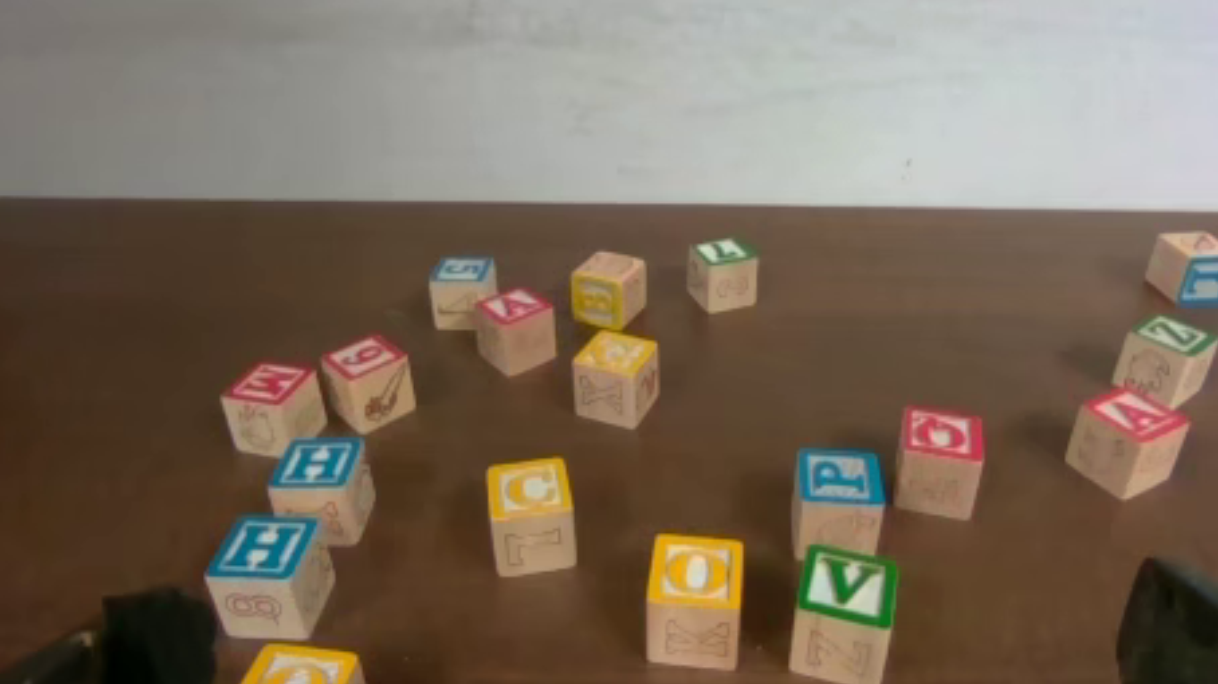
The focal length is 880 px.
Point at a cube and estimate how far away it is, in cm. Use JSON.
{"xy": [696, 564], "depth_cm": 28.9}
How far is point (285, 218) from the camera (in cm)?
62.2
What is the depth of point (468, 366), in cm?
45.0
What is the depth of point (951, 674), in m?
0.286
